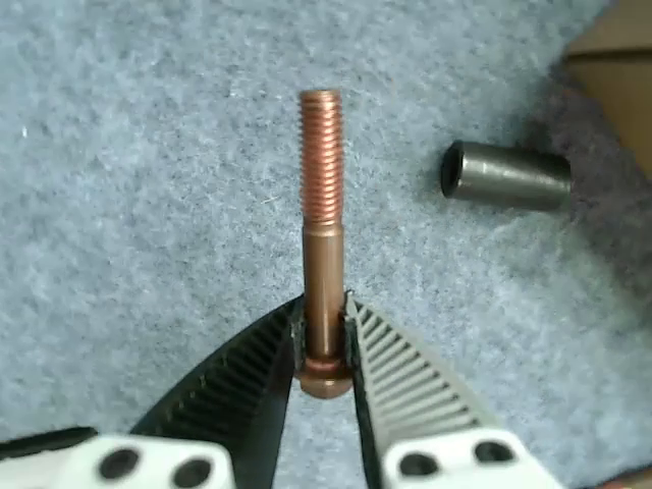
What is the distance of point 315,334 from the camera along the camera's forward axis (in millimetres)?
114

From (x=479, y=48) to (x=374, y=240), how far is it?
2.76 inches

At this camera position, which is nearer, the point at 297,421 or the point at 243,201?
the point at 243,201

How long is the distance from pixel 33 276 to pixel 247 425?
0.384 feet

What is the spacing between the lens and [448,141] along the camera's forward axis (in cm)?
15.4

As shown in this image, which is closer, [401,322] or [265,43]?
[265,43]

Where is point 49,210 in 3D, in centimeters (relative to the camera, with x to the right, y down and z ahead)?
(-9.1, -1.1, 15.3)

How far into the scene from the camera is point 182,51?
141 mm

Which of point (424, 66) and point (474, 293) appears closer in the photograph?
point (424, 66)

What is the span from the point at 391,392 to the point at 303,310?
3.6 cm

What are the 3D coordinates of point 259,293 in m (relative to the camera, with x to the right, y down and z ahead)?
(-0.024, 0.018, 0.166)

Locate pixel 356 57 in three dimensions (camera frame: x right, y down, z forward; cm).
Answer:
(1.0, -5.8, 14.4)

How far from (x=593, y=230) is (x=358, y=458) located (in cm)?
12.7

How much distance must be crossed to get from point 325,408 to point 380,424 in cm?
10.7

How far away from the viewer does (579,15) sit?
14.5 centimetres

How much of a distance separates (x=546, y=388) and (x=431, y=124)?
115 mm

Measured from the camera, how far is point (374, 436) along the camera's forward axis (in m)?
0.079

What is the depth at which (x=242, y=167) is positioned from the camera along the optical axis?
6.00 inches

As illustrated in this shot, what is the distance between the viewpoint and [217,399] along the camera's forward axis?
0.291ft

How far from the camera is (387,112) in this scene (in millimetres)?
150

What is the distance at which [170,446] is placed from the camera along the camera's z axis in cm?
7.3
